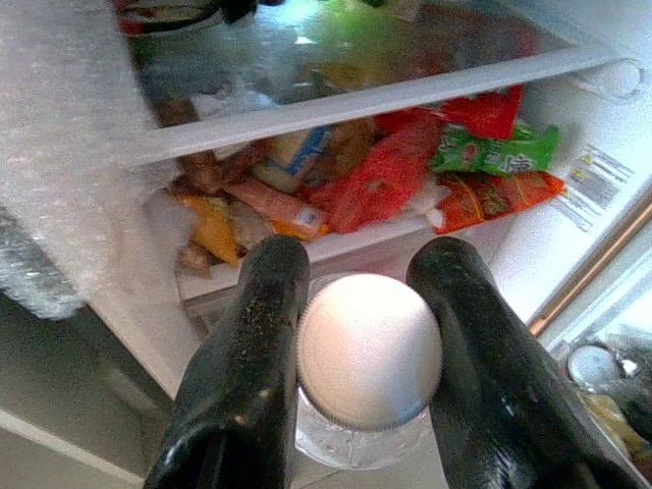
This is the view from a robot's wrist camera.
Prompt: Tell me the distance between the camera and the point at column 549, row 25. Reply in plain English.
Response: Maybe 541 millimeters.

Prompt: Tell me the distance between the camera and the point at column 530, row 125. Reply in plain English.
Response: Maybe 640 millimeters.

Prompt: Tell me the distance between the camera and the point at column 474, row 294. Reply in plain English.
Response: Maybe 75 millimeters.

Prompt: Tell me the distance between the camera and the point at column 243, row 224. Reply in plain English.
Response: Maybe 553 millimeters.

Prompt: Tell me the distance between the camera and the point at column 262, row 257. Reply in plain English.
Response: Maybe 88 millimeters.

